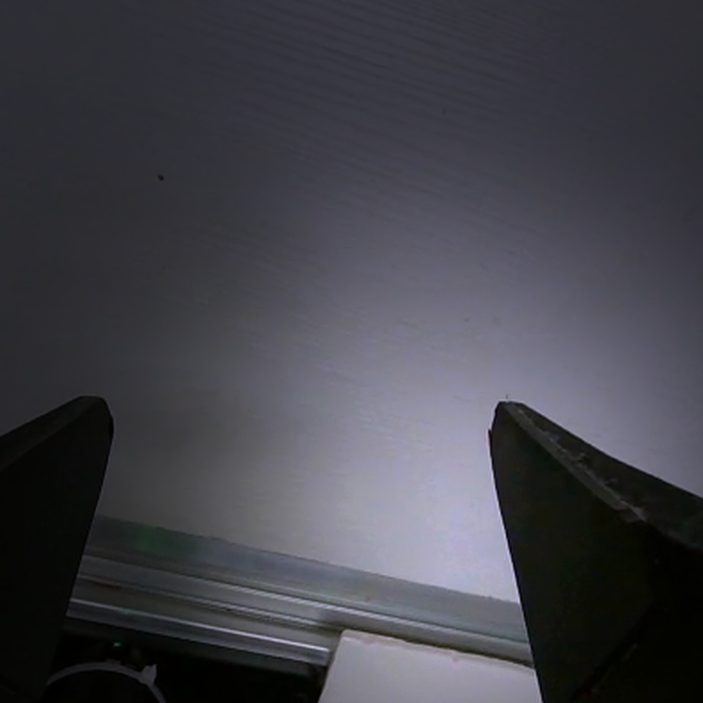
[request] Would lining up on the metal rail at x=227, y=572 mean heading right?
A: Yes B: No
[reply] B
